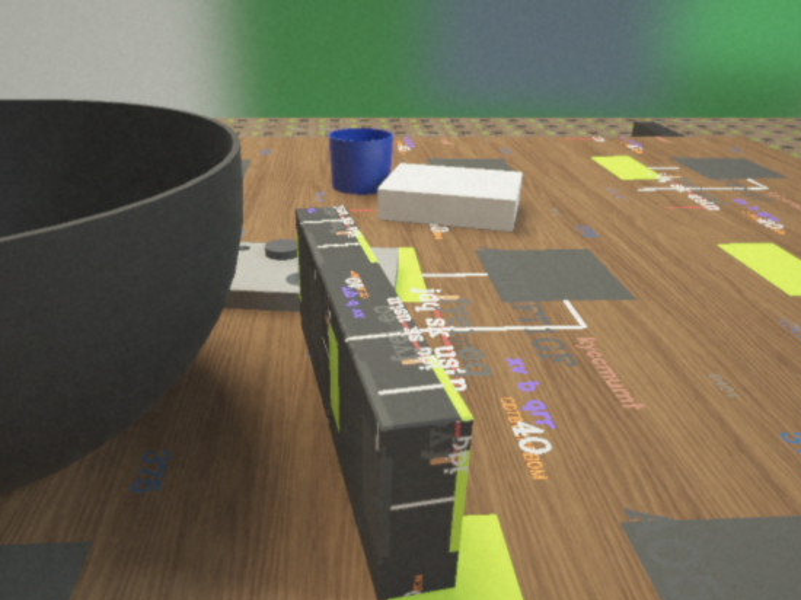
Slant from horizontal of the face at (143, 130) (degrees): 89°
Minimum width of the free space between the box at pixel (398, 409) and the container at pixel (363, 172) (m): 0.264 m
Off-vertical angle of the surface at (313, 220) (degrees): 90°
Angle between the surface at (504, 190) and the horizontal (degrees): 0°
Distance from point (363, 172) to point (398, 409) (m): 0.463 m
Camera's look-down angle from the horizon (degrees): 25°
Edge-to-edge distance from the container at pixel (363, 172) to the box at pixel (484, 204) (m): 0.012 m
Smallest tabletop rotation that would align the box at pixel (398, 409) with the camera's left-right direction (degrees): 75°
